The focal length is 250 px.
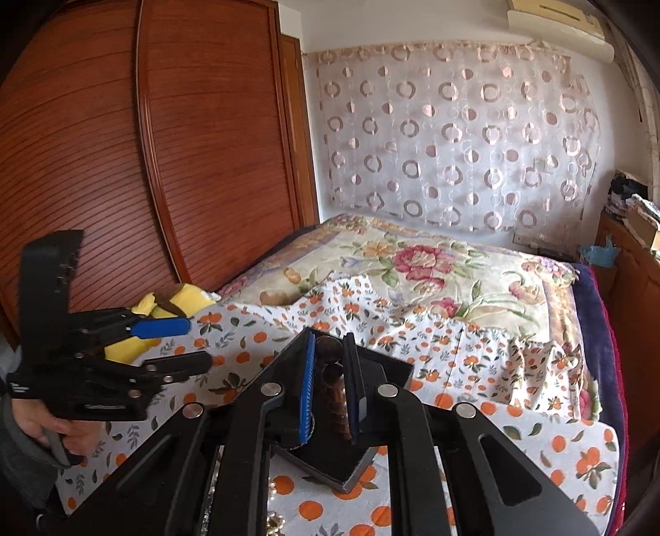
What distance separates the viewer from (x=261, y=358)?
1.049 feet

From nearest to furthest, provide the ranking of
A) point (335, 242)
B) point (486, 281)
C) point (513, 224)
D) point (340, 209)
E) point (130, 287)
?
point (130, 287), point (486, 281), point (335, 242), point (513, 224), point (340, 209)

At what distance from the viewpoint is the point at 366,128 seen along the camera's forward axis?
178.2 centimetres

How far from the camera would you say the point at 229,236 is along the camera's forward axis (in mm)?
1014

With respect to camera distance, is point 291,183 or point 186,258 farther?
point 291,183

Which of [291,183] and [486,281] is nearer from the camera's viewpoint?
[486,281]

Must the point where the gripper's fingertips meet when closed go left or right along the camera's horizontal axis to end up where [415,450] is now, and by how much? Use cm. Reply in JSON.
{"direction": "right", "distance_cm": 2.1}

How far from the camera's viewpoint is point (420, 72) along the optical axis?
1308mm

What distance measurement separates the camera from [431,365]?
574mm

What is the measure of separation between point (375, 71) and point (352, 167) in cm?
87.7

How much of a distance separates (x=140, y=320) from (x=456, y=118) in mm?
1992

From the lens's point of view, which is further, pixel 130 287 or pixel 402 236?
pixel 402 236

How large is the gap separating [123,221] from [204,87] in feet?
1.941

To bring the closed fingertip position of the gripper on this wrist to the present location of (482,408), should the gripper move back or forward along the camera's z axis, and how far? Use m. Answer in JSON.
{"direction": "forward", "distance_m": 0.080}

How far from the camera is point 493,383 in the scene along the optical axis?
1.573 ft

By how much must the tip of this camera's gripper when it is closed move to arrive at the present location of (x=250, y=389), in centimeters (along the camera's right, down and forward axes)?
(-2.7, 0.0, -5.4)

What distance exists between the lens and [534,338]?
0.567 metres

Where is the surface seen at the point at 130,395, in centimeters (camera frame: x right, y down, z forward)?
(-11.1, 6.6, 9.9)

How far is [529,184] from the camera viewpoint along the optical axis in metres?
1.301

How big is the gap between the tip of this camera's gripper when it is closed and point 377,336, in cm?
57.3

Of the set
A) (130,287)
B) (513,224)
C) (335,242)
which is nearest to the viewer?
(130,287)

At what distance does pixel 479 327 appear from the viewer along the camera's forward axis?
656 mm

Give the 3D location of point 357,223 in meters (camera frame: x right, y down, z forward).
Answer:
(0.155, -0.294, 1.352)

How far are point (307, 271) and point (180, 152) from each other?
2.198 ft

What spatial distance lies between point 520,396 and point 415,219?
1755 mm

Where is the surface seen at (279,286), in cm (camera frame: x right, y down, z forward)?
(-17.0, 3.0, 86.4)

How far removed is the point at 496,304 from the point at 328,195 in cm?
186.3
